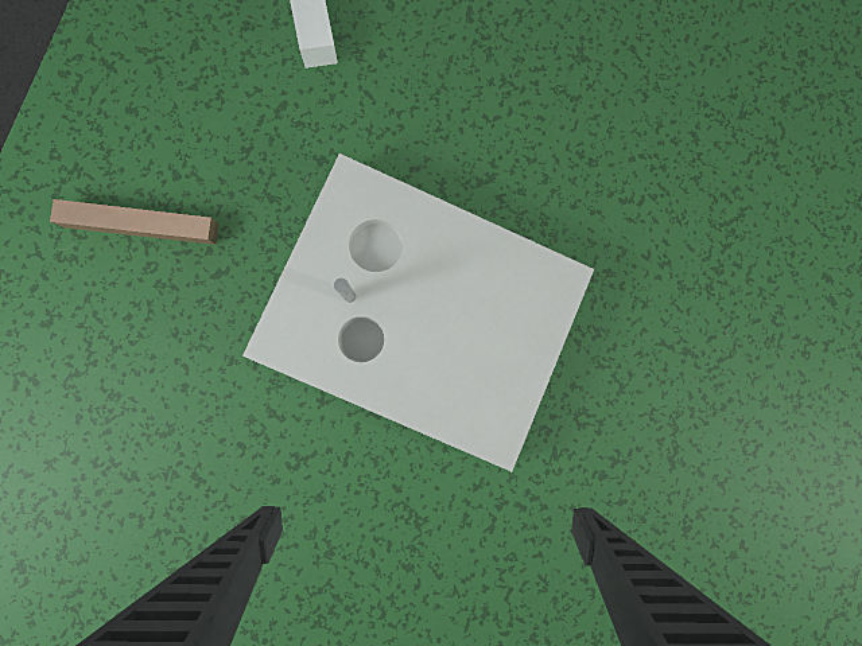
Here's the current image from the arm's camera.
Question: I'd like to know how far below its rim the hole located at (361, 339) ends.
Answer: 2.8cm

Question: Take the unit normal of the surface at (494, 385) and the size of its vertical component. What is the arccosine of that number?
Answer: 0°

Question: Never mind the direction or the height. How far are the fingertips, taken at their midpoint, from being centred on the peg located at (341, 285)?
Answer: 10.8cm

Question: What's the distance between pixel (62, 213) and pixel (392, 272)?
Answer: 25.5cm

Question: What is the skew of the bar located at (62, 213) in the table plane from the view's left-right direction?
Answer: 6°

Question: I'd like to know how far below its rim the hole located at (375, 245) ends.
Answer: 1.3cm

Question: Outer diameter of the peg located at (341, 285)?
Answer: 0.9cm

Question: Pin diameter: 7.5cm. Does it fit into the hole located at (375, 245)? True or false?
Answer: false

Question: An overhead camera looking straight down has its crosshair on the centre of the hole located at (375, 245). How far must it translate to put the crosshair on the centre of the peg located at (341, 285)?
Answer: 4.3cm

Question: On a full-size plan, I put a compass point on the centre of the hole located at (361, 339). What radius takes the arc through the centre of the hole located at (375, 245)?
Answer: 7.2cm

